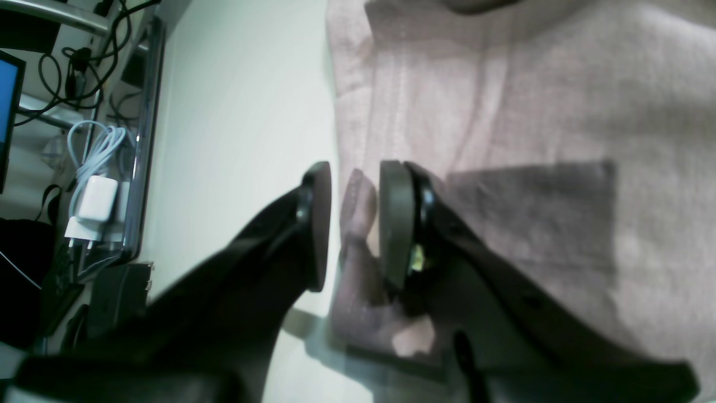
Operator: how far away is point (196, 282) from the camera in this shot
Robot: 6.5 centimeters
